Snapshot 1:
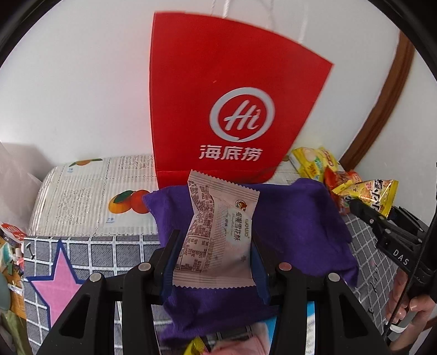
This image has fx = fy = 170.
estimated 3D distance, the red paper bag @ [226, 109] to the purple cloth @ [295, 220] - 23.9 centimeters.
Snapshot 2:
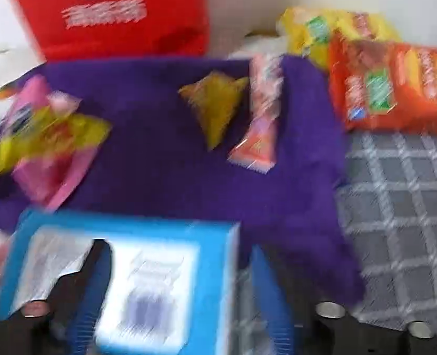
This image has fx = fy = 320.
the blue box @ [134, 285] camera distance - 17.8 centimeters.
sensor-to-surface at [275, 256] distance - 10.7 centimeters.
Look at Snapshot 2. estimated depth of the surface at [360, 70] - 29.8 centimeters.
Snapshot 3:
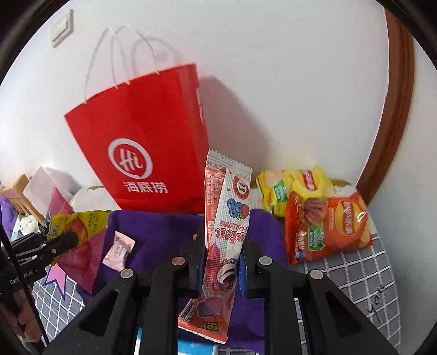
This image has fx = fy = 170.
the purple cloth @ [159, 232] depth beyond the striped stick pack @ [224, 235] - 20.5 centimeters.
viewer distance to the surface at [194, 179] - 26.8 centimeters.
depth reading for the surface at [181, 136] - 21.2 centimeters.
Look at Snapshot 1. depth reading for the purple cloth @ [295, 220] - 29.9 centimeters.
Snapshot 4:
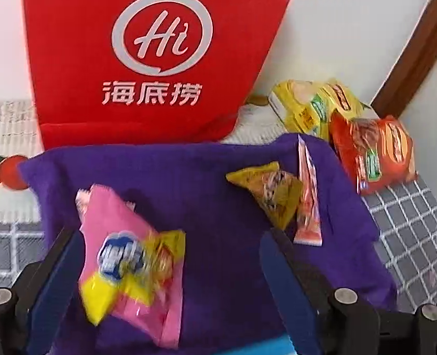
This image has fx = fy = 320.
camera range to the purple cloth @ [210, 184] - 34.7 centimeters.
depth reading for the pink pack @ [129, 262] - 20.8 centimeters.
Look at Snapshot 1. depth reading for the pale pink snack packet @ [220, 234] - 9.4 centimeters.
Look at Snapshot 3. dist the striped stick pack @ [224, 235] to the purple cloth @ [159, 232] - 24.6 centimeters.
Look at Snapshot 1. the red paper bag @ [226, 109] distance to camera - 19.1 centimeters.
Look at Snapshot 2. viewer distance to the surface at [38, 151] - 25.5 centimeters.
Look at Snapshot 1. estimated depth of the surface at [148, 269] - 6.7 centimeters.
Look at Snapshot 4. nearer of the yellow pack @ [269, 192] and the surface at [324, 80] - The yellow pack @ [269, 192].
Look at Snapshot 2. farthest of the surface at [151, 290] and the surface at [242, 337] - The surface at [242, 337].
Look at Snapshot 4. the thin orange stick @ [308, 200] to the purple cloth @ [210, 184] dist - 11.4 centimeters.
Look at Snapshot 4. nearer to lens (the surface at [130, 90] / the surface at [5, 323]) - The surface at [5, 323].
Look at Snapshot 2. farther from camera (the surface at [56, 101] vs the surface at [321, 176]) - The surface at [56, 101].
